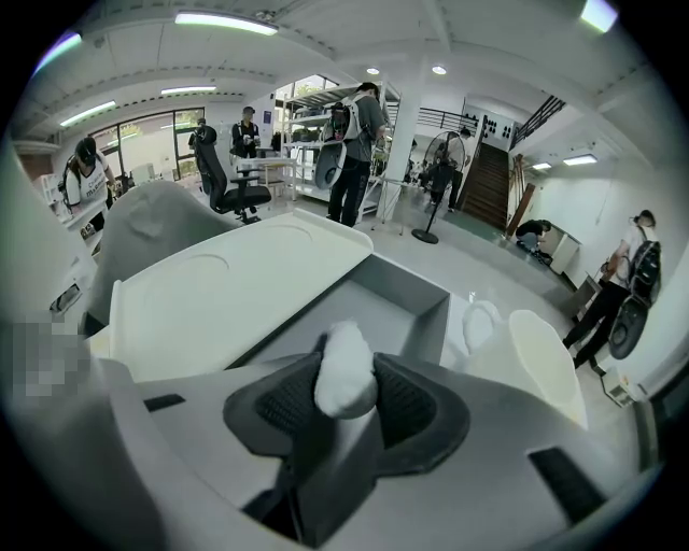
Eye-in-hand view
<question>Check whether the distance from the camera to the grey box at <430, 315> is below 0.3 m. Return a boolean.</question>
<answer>True</answer>
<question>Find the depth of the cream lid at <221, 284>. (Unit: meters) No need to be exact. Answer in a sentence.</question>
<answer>The cream lid at <221, 284> appears at a camera distance of 0.12 m.</answer>
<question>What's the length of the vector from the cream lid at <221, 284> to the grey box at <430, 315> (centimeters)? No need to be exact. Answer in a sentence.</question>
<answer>A string stretched from the cream lid at <221, 284> to the grey box at <430, 315> would measure 22 cm.</answer>
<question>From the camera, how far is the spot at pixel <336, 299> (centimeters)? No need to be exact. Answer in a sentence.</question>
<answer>Measured from the camera, the spot at pixel <336, 299> is 21 cm away.</answer>
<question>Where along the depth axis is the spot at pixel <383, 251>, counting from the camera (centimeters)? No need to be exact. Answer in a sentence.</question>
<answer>The camera is separated from the spot at pixel <383, 251> by 177 cm.</answer>
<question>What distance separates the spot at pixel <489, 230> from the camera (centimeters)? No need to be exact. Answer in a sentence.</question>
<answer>The spot at pixel <489, 230> is at a depth of 238 cm.</answer>
